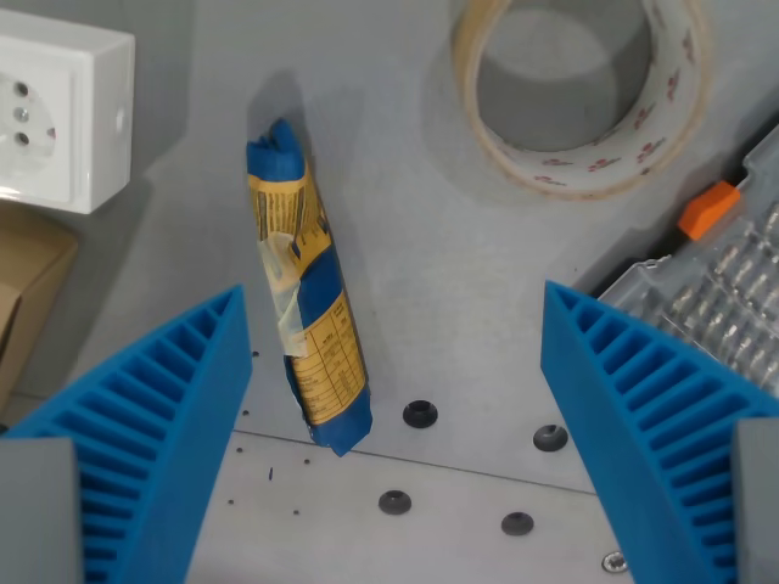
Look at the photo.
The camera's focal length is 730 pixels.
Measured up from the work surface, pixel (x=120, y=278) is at zero inches.
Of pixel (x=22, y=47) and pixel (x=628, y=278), pixel (x=628, y=278) is lower.
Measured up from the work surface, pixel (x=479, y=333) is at zero inches.
